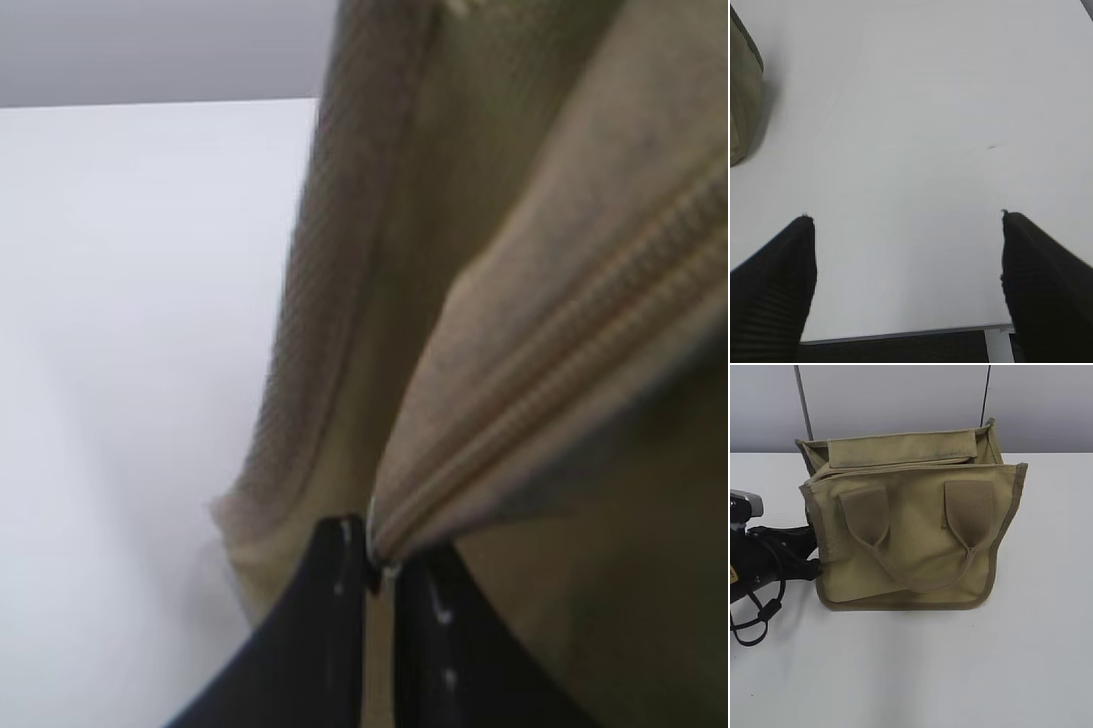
lens-to-pixel (179, 436) distance (inches) = 9
pixel (451, 687) observed depth (inches) = 3
pixel (107, 245) distance to camera (inches) = 11
range delta pixel (107, 365) minus pixel (346, 650) (inches) = 6
pixel (247, 343) depth estimate (inches) = 10
3D dist pixel (107, 245) to pixel (346, 650) (inches) = 9
pixel (55, 328) z distance from camera (inches) = 10
